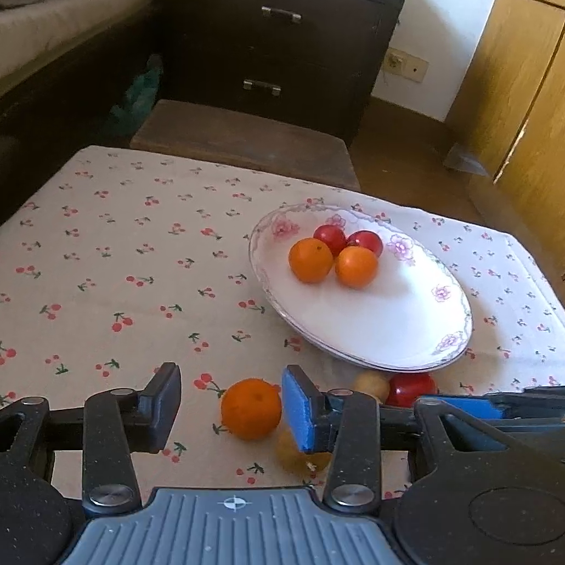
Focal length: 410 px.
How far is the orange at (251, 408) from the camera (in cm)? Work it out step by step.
Physical span ~ 3.4 cm
Opposite edges: (251, 378), (251, 440)
Span in the image = 440 - 378 = 62 px
Distance = focal length * physical span / span in the image = 410 * 3.4 / 62 = 22.5 cm
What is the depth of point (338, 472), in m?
0.067
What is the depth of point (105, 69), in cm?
56.8
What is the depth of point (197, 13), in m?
0.816
